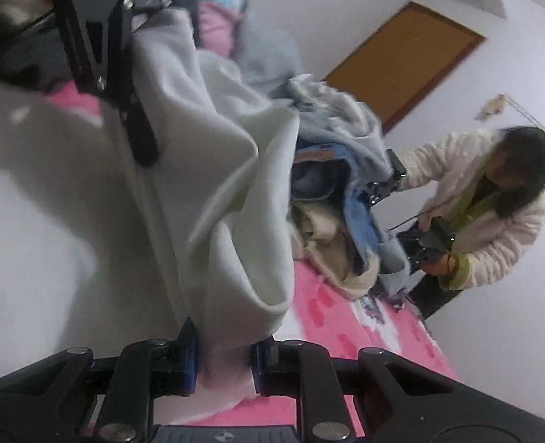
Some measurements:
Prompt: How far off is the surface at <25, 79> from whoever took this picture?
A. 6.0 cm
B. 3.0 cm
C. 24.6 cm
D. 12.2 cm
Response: C

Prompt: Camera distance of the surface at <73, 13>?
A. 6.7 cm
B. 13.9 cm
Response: B

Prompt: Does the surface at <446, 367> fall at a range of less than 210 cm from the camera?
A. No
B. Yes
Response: B

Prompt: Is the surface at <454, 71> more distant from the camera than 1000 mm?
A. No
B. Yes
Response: B

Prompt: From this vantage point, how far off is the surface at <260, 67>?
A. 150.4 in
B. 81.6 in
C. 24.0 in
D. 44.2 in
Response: C

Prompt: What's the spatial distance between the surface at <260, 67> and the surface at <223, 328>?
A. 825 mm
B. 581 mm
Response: B

